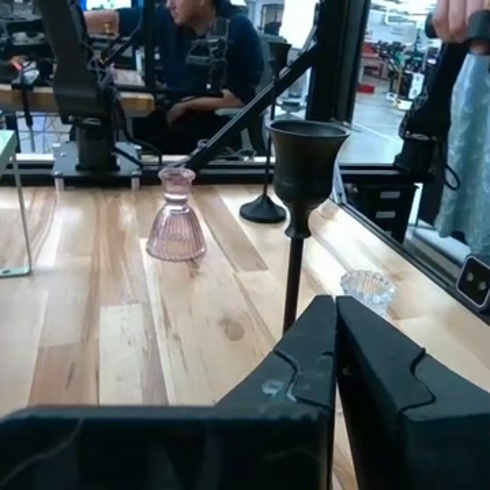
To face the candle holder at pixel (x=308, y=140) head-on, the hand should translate 6 millimetres left and 38 millimetres up.
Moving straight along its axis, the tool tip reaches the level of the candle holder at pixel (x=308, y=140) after 70 millimetres.
